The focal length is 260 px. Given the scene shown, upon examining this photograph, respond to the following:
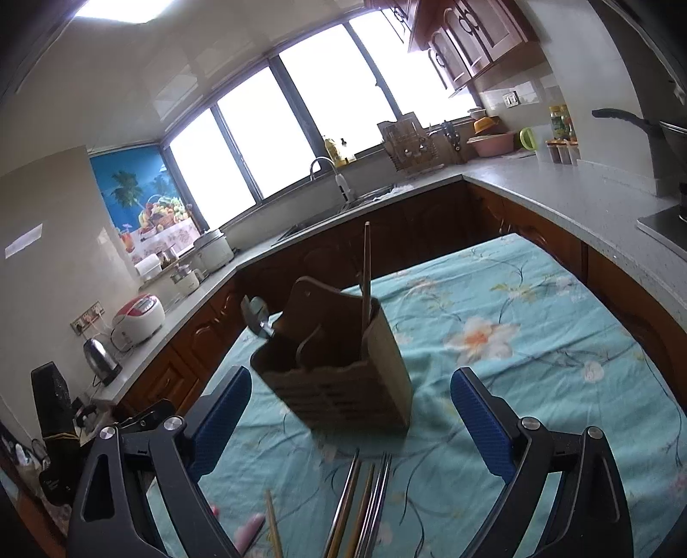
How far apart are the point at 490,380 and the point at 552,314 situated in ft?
0.442

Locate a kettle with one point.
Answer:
(100, 359)

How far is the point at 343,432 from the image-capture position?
28.0 centimetres

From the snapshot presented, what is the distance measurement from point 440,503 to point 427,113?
1.937m

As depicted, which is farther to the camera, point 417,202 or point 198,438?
point 417,202

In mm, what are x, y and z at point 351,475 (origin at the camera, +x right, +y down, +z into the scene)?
(4, 188, 226)

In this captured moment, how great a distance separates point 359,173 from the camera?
5.214ft

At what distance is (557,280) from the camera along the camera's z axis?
30.8 centimetres

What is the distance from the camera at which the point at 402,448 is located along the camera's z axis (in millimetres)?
234

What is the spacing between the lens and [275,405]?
14.59 inches

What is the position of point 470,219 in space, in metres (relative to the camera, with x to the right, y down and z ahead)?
(0.586, -0.352, 1.132)

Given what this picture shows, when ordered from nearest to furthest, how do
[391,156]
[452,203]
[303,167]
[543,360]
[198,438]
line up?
[198,438] → [543,360] → [452,203] → [391,156] → [303,167]

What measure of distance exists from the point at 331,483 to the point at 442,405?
0.146 m

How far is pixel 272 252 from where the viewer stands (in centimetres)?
138.9

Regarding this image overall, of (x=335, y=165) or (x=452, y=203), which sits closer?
(x=452, y=203)

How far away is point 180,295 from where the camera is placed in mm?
1539

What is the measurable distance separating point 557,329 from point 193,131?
2551 millimetres

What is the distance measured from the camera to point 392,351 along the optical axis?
9.93 inches
